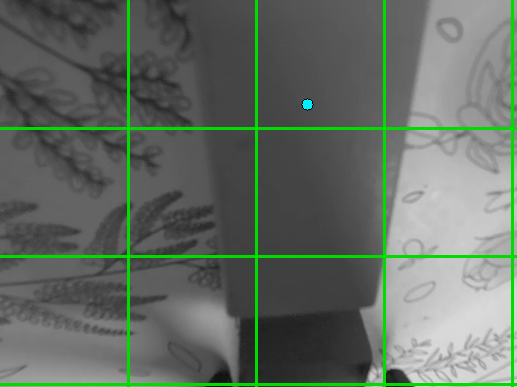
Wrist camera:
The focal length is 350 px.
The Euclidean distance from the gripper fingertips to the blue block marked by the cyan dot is 3.1 in.
